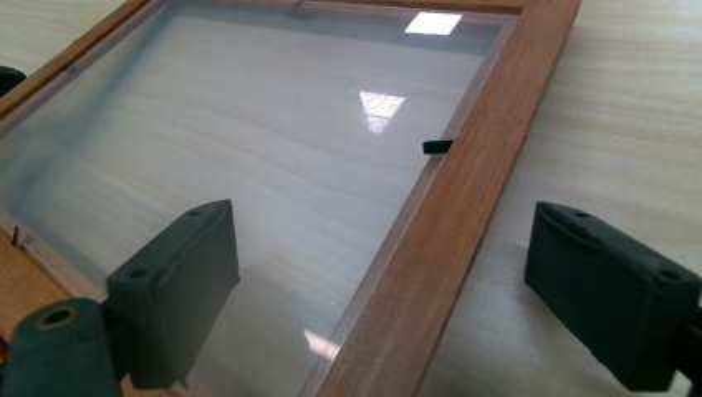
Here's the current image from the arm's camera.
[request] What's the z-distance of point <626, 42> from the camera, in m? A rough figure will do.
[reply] 0.13 m.
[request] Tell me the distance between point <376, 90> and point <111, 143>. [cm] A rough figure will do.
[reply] 16 cm.
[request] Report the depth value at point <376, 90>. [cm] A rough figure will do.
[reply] 16 cm.
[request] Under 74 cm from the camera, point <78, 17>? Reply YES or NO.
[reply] YES.
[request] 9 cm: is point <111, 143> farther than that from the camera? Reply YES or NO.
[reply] YES.
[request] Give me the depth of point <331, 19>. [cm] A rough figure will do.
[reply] 19 cm.
